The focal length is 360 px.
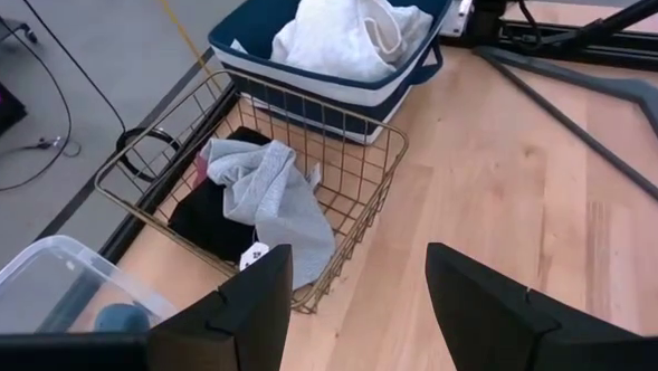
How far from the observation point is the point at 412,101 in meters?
0.586

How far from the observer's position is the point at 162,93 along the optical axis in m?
2.029

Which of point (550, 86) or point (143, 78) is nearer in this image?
point (550, 86)

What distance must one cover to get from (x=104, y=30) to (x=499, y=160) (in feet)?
9.534

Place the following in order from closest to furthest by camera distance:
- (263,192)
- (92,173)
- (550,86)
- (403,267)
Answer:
(263,192)
(403,267)
(550,86)
(92,173)

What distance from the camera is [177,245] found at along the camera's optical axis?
46.7cm

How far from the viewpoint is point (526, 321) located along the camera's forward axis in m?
0.062

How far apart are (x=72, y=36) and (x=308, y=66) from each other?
9.320ft

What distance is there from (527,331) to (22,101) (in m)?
2.815

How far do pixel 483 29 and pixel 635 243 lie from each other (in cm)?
40.6

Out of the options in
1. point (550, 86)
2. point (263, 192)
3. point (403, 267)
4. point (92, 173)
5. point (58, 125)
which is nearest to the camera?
point (263, 192)

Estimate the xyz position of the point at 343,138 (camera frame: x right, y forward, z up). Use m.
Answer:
(0.021, 0.534, 0.069)

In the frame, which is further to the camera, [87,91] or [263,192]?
[87,91]

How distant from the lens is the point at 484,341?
0.074 meters

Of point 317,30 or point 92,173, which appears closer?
point 317,30

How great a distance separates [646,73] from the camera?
0.572 meters

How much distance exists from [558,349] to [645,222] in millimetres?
500

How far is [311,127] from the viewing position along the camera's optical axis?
557mm

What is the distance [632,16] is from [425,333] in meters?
0.544

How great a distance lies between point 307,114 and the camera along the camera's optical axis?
51.7cm

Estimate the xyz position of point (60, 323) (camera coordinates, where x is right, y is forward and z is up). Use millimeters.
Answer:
(-304, 398, -156)

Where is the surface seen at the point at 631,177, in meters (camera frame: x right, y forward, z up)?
(0.383, 0.459, 0.010)

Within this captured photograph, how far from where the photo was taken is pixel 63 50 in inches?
94.59
